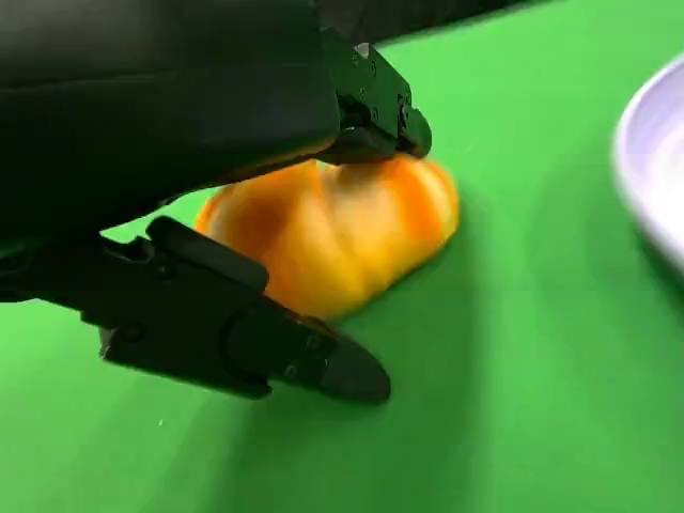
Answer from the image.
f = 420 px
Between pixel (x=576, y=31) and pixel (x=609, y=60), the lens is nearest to pixel (x=609, y=60).
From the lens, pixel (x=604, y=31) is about 255 mm away.
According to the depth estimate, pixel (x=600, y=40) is 249 mm from the camera.
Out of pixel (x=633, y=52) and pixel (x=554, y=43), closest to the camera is pixel (x=633, y=52).
